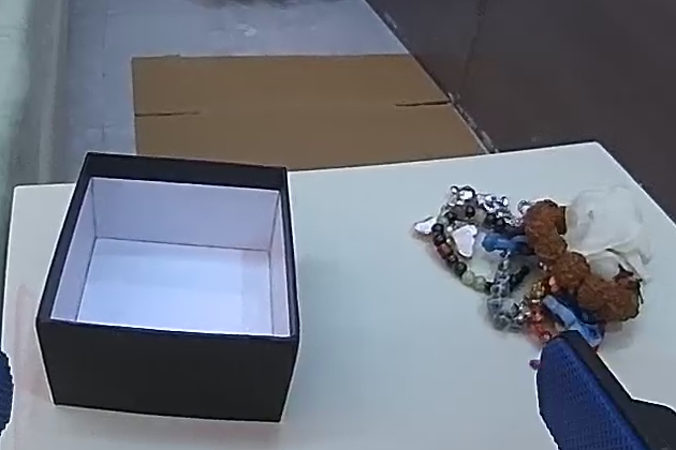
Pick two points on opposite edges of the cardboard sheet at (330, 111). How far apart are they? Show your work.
Physical span ≈ 68.6 cm
Opposite edges: (135, 113), (455, 111)
Apparent span = √((455 − 135)² + (113 − 111)²) = 320 px
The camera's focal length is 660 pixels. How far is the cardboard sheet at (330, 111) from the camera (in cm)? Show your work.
Depth = focal length × physical span / apparent span = 660 × 68.6 / 320 = 141.5 cm
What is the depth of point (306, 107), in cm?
137.8
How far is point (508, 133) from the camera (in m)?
1.231
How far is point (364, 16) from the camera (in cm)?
179.8
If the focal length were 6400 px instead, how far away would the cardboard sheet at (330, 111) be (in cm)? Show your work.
Depth = focal length × physical span / apparent span = 6400 × 68.6 / 320 = 1372.0 cm
